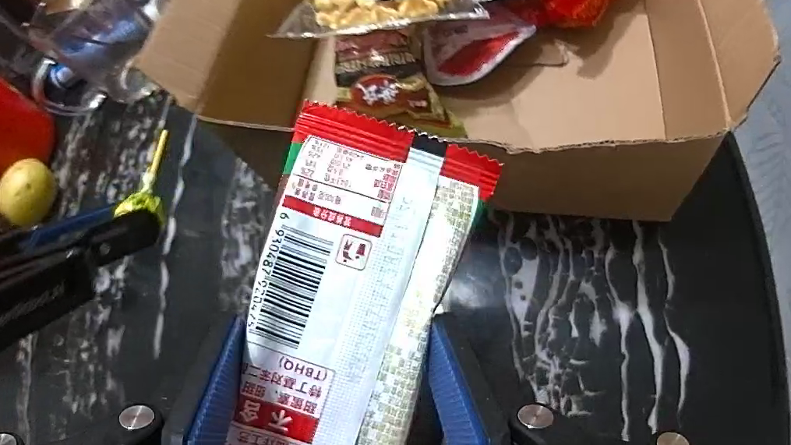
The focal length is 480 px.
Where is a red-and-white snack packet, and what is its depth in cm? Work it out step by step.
Pixel: (378, 207)
Opposite edges: (247, 323), (418, 381)
Size in the image = sqrt((418 - 247)**2 + (381 - 323)**2) = 181 px
Actual size ~ 4.5 cm
Depth = focal length * actual size / size in the image = 480 * 4.5 / 181 = 11.9 cm
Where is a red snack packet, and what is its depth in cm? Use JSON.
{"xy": [573, 3], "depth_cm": 22.4}
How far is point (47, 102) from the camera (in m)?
0.437
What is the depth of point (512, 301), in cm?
22.1
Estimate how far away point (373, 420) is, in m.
0.108
